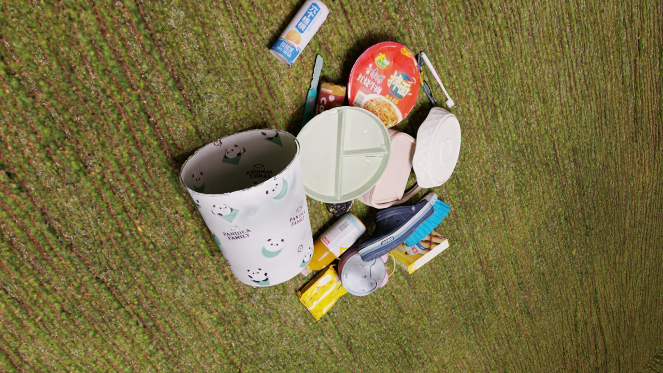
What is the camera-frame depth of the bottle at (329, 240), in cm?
115.2
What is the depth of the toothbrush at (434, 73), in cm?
117.7
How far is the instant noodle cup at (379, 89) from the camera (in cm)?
106.9
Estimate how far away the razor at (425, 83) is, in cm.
115.9
